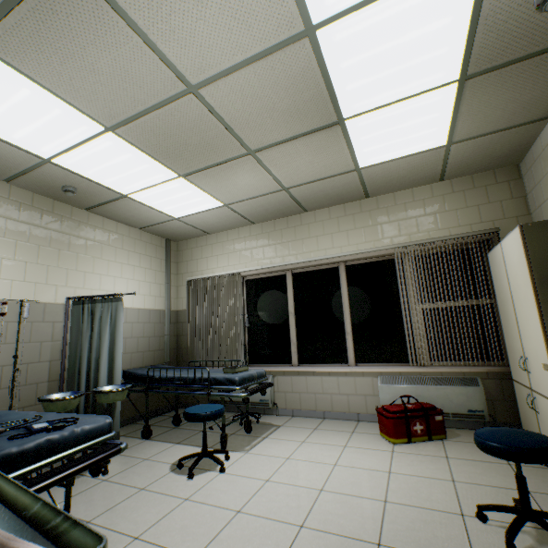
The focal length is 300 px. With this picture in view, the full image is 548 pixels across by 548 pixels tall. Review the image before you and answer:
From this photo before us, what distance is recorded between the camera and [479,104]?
2.82 m

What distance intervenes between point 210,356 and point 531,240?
15.4ft

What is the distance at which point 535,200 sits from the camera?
3658 millimetres

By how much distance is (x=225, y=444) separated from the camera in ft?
11.2

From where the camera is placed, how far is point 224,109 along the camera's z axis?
2646 mm

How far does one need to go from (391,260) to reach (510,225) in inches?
58.6

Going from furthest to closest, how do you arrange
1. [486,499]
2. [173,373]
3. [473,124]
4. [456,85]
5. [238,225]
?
[238,225] → [173,373] → [473,124] → [456,85] → [486,499]

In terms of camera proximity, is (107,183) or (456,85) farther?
(107,183)

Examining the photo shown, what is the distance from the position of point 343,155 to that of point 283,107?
3.58ft

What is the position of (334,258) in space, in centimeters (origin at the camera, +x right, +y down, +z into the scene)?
(96, -25, 476)

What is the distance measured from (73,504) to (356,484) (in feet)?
7.79

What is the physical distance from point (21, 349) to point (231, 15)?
4094 millimetres

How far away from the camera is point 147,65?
217 centimetres

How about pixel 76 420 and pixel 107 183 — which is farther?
pixel 107 183

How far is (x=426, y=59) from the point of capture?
230cm

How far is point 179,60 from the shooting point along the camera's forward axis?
7.05 ft

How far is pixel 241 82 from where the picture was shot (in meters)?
2.38

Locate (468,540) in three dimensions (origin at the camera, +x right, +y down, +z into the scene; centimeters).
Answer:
(119, 163, 183)

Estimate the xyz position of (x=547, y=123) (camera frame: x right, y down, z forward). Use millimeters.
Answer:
(2839, -1564, 3154)

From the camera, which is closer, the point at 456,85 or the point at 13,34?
the point at 13,34

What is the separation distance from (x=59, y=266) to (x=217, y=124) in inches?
118

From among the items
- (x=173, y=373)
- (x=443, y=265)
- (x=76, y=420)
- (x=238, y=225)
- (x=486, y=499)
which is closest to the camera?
(x=76, y=420)

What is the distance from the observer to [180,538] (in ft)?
6.38
